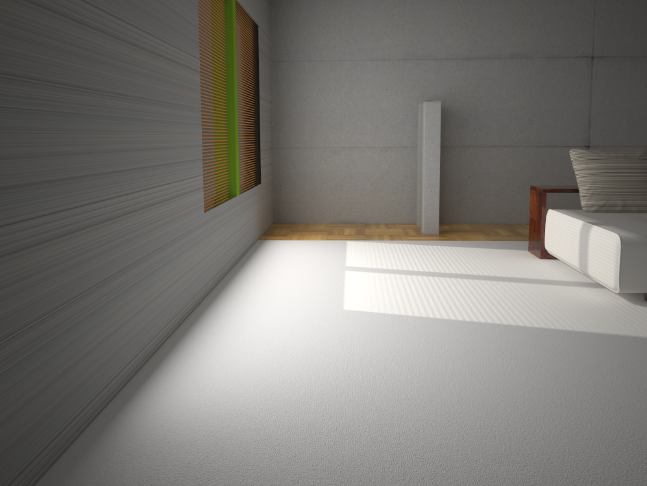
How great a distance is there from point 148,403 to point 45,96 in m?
1.48

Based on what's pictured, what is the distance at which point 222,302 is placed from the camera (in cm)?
441

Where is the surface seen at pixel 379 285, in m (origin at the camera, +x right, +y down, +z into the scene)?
(0.48, 0.36, 4.88)

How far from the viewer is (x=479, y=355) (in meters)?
3.35

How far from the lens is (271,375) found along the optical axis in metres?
3.08

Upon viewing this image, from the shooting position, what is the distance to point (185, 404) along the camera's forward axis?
2764 millimetres

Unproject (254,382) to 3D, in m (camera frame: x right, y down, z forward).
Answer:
(-0.35, 0.71, 3.00)

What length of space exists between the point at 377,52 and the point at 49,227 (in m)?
6.49

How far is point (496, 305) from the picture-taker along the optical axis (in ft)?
14.1

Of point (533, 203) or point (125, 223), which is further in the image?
point (533, 203)

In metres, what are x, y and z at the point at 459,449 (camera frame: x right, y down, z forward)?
(0.55, 0.82, 2.37)

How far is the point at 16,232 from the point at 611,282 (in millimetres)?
4000

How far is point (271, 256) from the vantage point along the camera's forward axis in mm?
6068

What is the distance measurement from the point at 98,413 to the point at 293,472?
101cm

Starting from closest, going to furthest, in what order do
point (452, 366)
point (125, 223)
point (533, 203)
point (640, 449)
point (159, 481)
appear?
point (159, 481) < point (640, 449) < point (125, 223) < point (452, 366) < point (533, 203)

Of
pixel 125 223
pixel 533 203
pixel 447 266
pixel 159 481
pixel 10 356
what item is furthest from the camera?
pixel 533 203

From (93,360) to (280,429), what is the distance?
882 millimetres

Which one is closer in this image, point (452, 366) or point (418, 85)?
point (452, 366)

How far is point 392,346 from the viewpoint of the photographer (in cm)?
349

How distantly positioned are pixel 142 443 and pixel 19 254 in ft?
3.11

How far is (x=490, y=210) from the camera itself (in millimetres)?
8180

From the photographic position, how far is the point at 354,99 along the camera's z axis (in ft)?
26.2

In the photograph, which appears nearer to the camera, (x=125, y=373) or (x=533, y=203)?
(x=125, y=373)
